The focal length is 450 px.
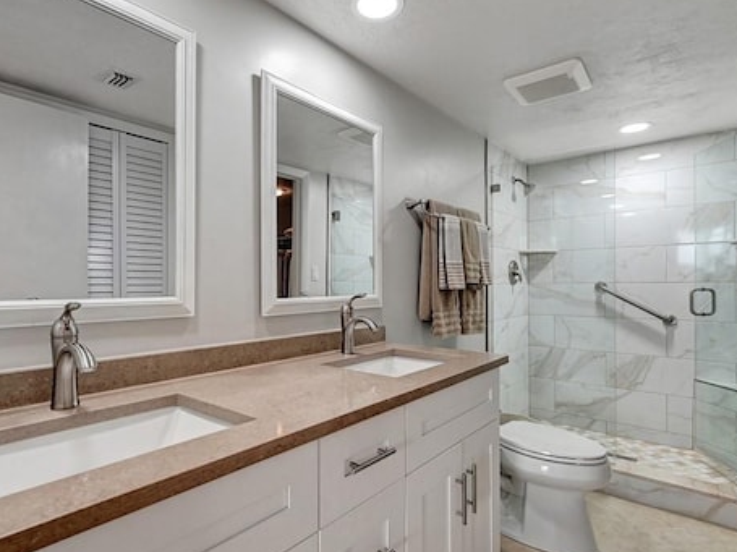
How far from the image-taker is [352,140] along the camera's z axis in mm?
1873

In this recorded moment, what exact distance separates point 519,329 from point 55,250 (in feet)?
10.1

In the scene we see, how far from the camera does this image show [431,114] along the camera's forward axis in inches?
95.4

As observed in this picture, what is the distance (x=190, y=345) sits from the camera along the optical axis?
4.13 ft

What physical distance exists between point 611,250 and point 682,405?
1110 millimetres

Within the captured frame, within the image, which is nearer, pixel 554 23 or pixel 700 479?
pixel 554 23

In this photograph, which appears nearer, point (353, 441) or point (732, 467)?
point (353, 441)

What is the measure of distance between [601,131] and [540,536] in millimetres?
2324

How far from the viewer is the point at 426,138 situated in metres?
2.38

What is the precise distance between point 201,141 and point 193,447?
3.04 ft

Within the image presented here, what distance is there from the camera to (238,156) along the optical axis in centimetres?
141

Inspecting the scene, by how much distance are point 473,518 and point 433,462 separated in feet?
1.28

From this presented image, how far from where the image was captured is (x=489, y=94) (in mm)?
2286

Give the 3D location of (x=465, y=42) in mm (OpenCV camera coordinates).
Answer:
(381, -925, 1807)

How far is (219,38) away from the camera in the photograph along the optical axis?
1.37m

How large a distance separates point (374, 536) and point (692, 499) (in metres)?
2.13

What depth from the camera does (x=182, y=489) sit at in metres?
0.63

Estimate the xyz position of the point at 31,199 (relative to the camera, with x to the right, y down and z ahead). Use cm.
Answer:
(-76, -17, 97)

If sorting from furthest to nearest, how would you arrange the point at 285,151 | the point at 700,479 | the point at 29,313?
the point at 700,479 → the point at 285,151 → the point at 29,313

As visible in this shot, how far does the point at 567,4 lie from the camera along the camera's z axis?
1.57 m

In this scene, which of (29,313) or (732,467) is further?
(732,467)

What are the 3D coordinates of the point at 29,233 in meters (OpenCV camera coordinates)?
(-0.76, -0.09, 0.97)

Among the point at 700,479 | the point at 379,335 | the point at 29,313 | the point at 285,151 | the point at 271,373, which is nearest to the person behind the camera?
the point at 29,313
